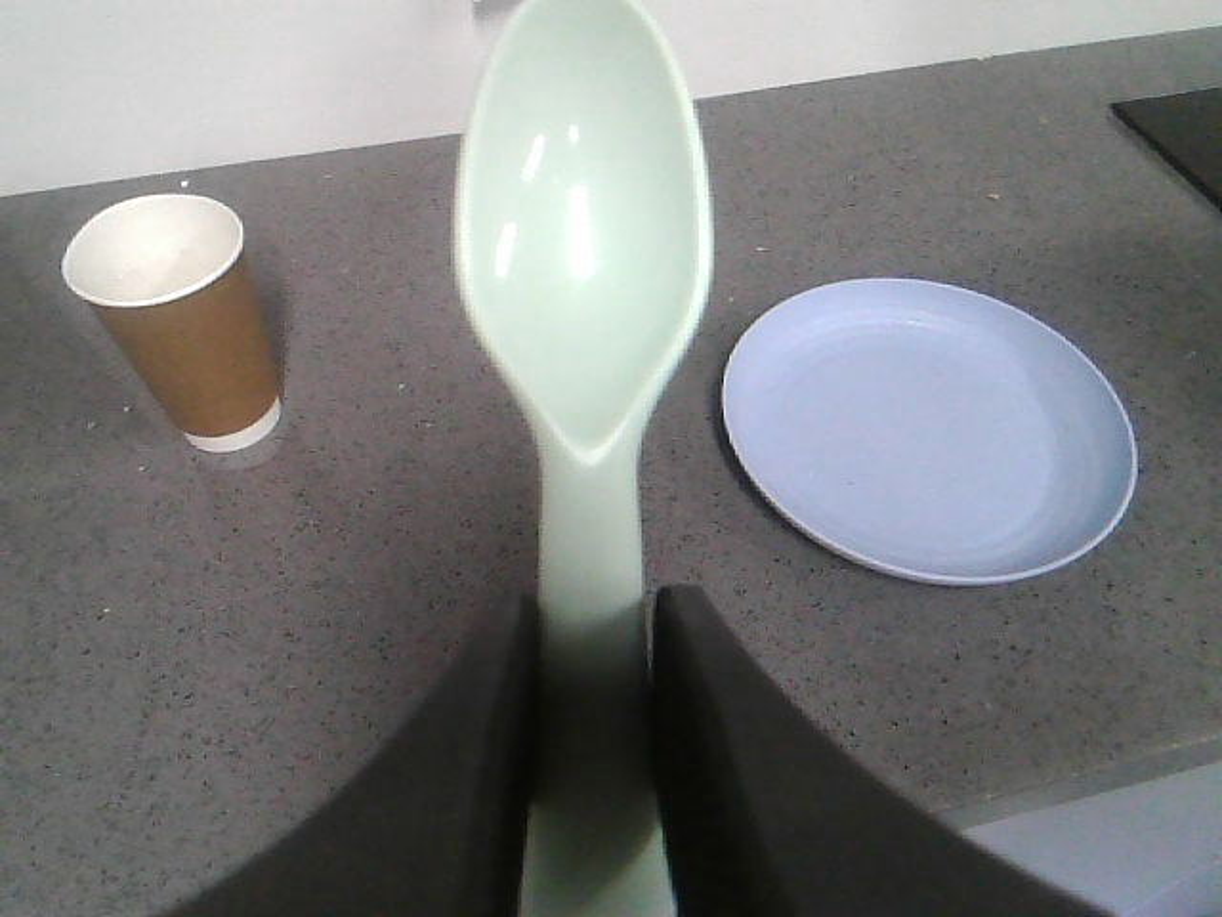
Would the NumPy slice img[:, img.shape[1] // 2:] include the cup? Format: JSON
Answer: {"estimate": "no"}
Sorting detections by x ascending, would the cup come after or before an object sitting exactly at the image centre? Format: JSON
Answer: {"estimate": "before"}
